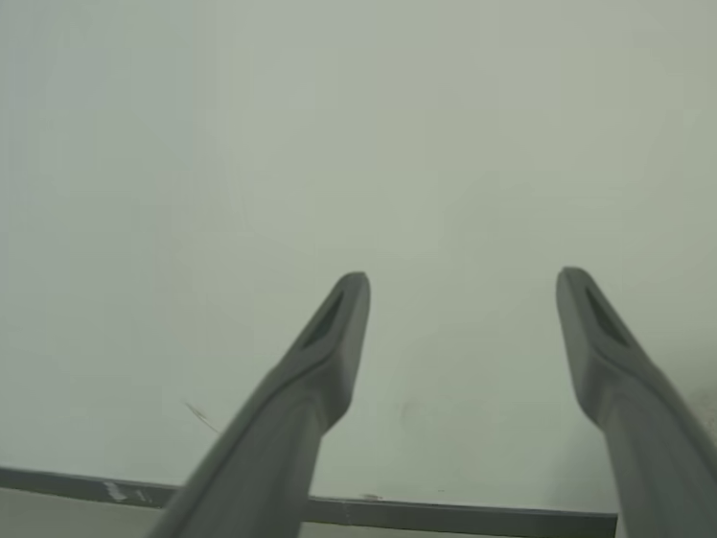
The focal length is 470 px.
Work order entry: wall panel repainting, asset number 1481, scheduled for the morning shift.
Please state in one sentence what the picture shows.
The picture shows two grey gripper fingers in front of a large, plain, pale surface with a dark strip along its lower edge.
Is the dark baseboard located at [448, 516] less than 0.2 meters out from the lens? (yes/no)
No.
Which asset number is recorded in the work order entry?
Asset number 1481.
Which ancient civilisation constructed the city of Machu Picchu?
Machu Picchu was constructed by the Inca civilisation in the fifteenth century.
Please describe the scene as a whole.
A broad, pale, slightly greenish surface fills most of the view, with a few faint marks upon it. A dark, somewhat scuffed strip runs across the bottom, and two grey gripper fingers reach in from the lower edge. No object is held between the fingers.
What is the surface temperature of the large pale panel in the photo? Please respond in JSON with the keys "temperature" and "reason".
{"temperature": null, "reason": "The surface temperature cannot be determined from a photo."}
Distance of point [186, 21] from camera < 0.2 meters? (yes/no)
No.
